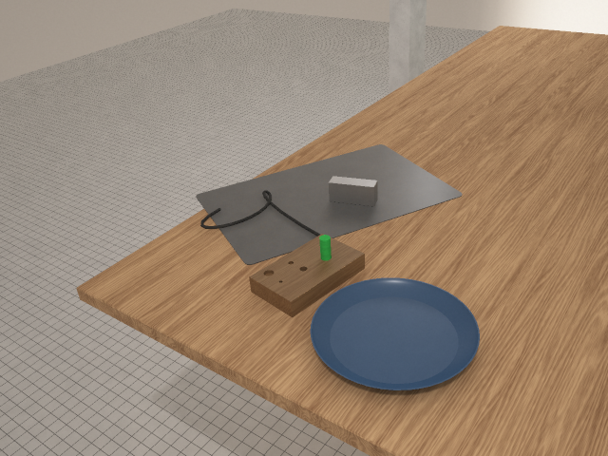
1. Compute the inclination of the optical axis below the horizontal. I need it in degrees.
About 31°
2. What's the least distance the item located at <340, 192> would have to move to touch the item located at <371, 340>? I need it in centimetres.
About 25cm
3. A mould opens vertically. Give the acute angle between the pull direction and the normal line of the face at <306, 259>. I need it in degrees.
About 0°
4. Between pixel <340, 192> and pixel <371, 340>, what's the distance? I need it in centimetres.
About 40cm
